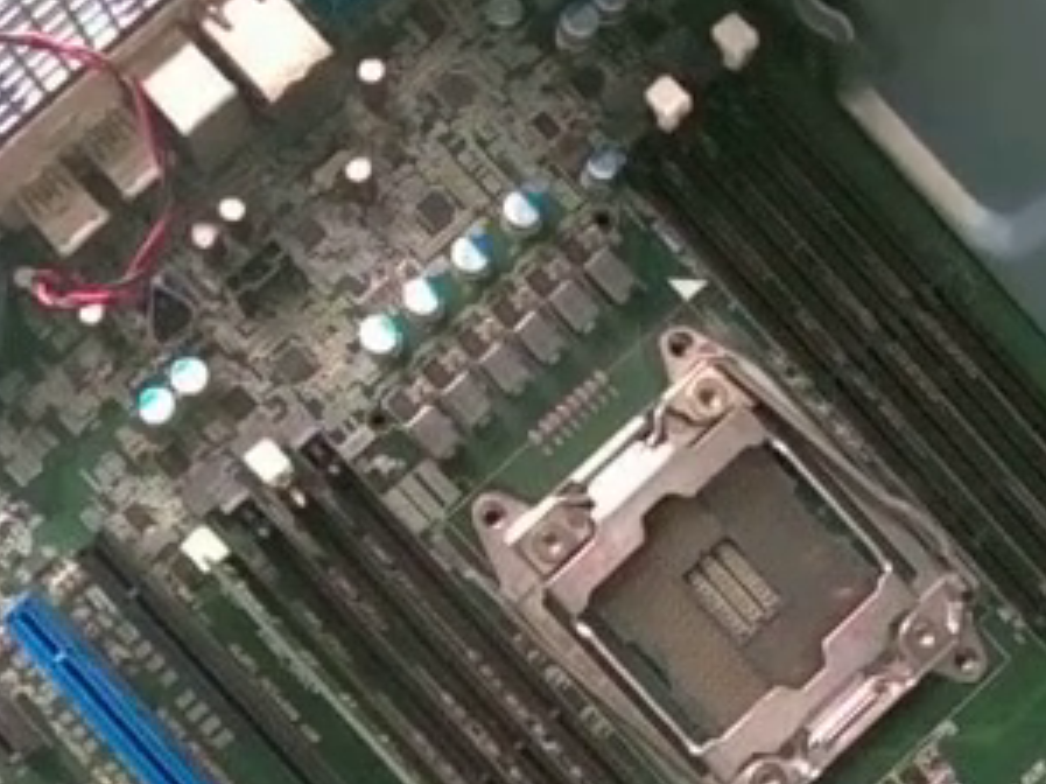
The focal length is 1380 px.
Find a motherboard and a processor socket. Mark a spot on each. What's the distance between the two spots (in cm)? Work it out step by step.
Motherboard: pixel (571, 572), depth ≈ 29.7 cm
Processor socket: pixel (750, 600), depth ≈ 30.7 cm
Difference in the image plane ≈ 4.1 cm
Depth difference = 30.7 − 29.7 = 1.0 cm
Distance = √(difference in the image plane² + depth difference²) = √(4.1² + 1.0²) = 4.2 cm
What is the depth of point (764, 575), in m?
0.306
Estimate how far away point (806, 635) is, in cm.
30.6
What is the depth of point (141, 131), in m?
0.288
